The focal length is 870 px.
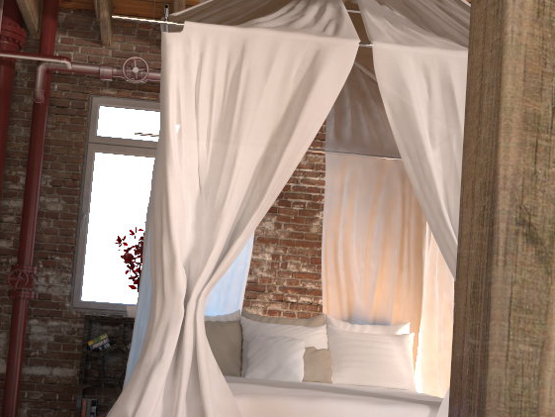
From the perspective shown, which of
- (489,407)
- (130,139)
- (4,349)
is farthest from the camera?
(130,139)

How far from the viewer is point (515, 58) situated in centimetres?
219

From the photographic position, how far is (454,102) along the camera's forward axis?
12.9 ft

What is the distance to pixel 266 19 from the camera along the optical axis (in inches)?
166

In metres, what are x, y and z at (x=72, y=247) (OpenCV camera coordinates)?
(-1.67, 0.32, 7.12)

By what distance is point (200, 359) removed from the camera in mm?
3658

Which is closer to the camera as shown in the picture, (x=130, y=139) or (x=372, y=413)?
(x=372, y=413)

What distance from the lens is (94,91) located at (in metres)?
7.32

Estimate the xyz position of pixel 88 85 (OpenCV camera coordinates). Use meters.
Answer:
(-1.57, -1.01, 7.32)

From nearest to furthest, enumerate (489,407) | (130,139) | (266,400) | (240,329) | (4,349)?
(489,407)
(266,400)
(240,329)
(4,349)
(130,139)

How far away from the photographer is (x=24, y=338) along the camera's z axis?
22.2 feet

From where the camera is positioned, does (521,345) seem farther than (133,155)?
No

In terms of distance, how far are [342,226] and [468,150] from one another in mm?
3722

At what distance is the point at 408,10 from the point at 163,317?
6.71 ft

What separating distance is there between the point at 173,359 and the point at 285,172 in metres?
0.94

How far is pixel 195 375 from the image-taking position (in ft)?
12.3

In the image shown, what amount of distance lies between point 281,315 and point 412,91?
3671mm

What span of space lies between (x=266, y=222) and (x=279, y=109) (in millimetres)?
3500

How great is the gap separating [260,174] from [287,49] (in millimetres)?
563

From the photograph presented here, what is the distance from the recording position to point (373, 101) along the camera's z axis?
18.8ft

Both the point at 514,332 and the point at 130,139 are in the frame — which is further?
the point at 130,139

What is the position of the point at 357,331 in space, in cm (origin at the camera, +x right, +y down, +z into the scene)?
(55, 84, 594)

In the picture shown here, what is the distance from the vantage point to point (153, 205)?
3.87 meters
